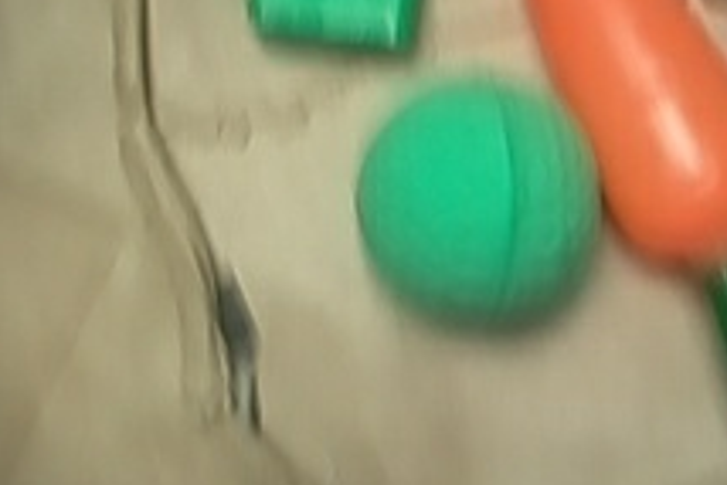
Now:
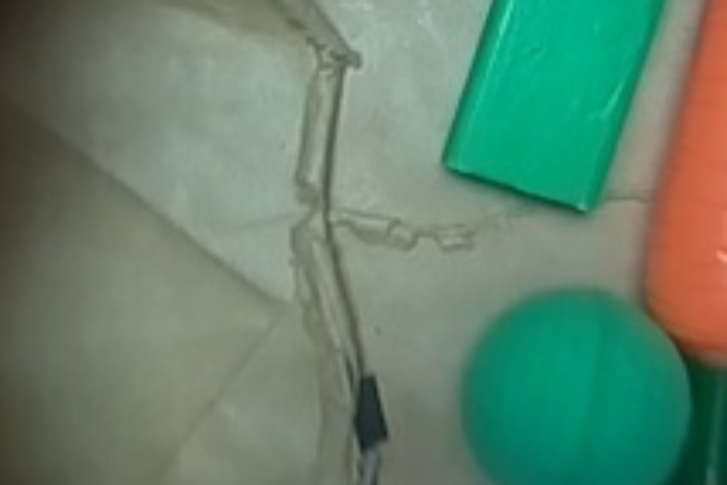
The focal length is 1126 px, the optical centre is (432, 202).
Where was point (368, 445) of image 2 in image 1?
[238, 353]
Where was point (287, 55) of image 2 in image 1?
out of view
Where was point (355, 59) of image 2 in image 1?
out of view
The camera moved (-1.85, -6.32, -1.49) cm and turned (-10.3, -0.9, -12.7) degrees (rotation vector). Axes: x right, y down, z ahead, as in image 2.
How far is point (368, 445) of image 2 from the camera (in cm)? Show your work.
Same point in image 1: (238, 353)
Lens distortion: small
Without the rotation = (238, 353) rotated by (10.3, 0.9, 12.7) degrees = (251, 107)
Parallax in y = 107 - 445 = -338 px
Pixels from centre = 107 - 202 = -95 px
Depth = (focal length × move down - pixels from centre × move ahead) / parallax = (1126 × (-6.32) - (-95) × (-1.49)) / (-338) = (-7116.32 - 141.55) / (-338) = -7257.87 / (-338) = 21.5 cm
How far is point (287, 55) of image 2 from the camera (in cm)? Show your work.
Same point in image 1: out of view, so can't triangulate
Estimated depth ≈ 20.9 cm
